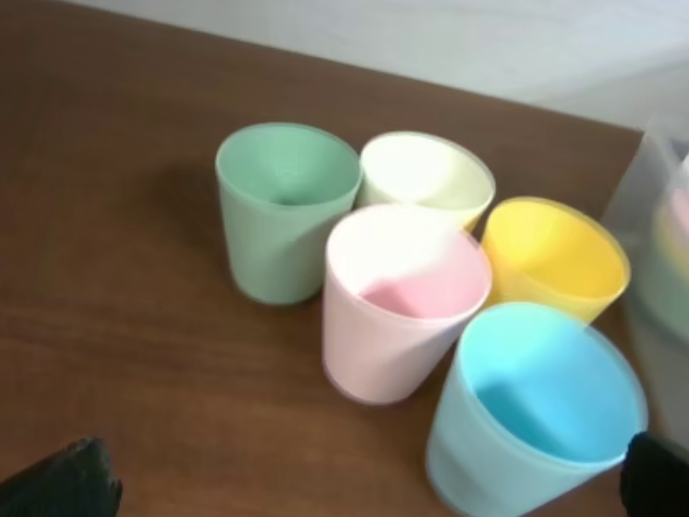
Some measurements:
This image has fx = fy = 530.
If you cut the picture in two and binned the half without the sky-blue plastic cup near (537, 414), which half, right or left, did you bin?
left
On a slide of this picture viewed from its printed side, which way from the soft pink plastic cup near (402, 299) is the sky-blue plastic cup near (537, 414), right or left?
right
